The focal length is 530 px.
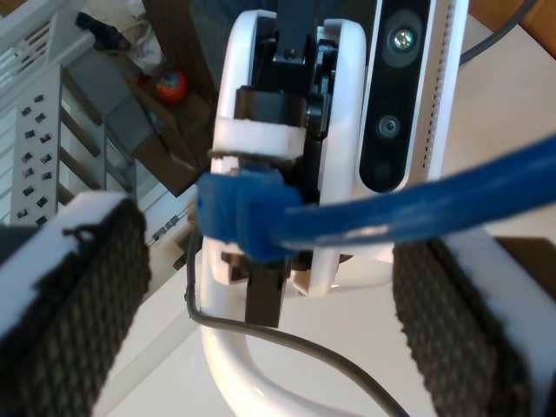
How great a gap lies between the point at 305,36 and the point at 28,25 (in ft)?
9.970

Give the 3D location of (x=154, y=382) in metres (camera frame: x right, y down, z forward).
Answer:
(-0.284, 0.385, 1.165)

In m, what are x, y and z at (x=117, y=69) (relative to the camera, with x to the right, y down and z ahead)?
(-1.002, -0.828, 3.204)

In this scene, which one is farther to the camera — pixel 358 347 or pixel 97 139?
pixel 97 139

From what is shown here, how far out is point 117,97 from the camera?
336.1cm

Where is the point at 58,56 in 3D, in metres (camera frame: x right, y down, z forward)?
(-1.283, -0.857, 3.033)

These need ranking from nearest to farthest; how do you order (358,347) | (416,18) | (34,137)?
(416,18) → (358,347) → (34,137)

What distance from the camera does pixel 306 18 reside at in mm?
175

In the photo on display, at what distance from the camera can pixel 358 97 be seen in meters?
0.189

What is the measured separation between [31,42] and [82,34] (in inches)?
10.98

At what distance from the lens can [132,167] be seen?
3785mm

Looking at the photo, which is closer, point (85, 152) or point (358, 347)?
point (358, 347)

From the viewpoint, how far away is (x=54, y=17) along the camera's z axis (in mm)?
2843

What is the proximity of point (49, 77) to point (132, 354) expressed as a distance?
7.642 ft

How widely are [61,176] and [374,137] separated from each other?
9.761ft

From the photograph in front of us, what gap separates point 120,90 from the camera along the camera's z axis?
130.99 inches

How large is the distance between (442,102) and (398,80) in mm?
19

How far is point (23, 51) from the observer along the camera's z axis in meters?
2.869

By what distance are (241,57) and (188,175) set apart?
10.553 feet

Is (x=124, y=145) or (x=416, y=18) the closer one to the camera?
(x=416, y=18)

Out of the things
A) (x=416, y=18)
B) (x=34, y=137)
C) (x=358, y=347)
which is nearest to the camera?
(x=416, y=18)

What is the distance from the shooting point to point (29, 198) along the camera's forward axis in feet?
8.814

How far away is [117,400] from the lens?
1156mm
